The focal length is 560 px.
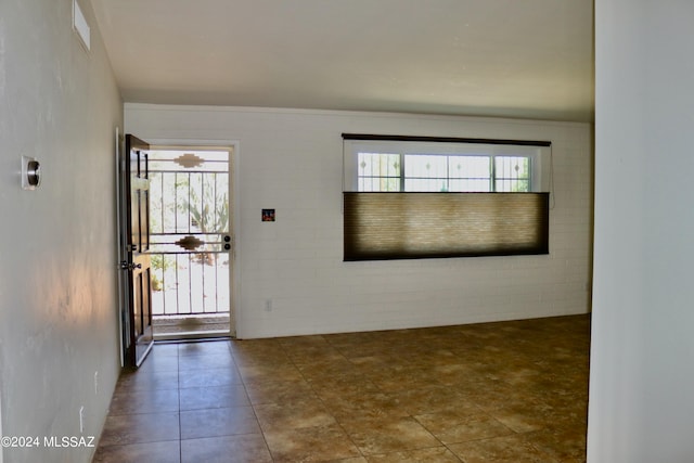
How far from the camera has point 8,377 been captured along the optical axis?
1.53 metres

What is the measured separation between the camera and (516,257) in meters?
7.03

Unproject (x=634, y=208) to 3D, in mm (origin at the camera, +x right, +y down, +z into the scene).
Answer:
(843, -67, 1648)

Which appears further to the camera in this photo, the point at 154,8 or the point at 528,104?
the point at 528,104

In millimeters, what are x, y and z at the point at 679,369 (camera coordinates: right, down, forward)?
(921, 381, 1560)

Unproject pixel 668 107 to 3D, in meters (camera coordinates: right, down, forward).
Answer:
(0.89, -0.34, 1.57)

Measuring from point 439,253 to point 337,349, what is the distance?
6.03 ft

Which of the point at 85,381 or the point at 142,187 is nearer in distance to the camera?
the point at 85,381

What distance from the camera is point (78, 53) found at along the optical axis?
9.34 ft

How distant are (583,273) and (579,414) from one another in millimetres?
4002

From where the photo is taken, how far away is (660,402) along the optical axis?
159 cm

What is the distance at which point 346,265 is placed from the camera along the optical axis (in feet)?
20.8

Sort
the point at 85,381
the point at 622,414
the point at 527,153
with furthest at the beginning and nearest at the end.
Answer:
the point at 527,153 > the point at 85,381 > the point at 622,414

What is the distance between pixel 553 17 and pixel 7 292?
307cm

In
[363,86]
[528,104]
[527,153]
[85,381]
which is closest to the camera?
[85,381]

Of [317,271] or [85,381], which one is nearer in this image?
[85,381]

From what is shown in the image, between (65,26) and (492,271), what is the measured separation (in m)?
5.56

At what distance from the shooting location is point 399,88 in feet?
16.8

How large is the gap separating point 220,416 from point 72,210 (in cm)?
183

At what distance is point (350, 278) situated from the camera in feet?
20.8

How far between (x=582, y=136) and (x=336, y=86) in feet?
12.8

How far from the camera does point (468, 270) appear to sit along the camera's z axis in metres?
6.81

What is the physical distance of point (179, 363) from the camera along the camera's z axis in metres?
5.12
